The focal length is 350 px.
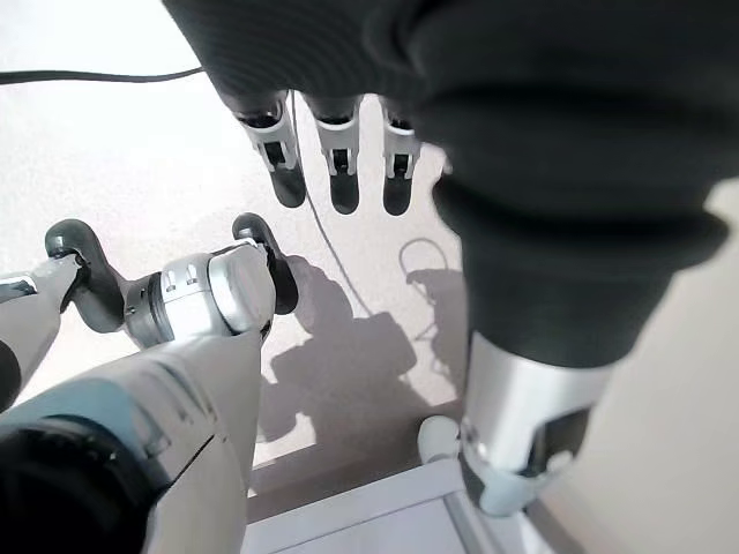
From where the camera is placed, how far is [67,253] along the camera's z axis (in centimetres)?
53.6

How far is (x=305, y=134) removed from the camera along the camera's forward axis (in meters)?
0.601

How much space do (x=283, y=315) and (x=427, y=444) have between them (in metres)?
0.381

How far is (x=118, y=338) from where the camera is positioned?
653mm

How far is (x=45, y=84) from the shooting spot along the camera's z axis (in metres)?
0.538

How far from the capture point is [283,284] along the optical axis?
25.26 inches

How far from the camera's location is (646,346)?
17.29 inches

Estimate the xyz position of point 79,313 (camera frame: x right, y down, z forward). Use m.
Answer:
(-0.480, 0.019, 0.604)

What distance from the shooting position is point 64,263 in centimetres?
50.7

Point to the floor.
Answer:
(139,174)

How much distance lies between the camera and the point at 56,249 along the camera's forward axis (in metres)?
0.536

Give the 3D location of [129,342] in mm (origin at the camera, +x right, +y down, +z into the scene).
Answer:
(-429, 74, 655)
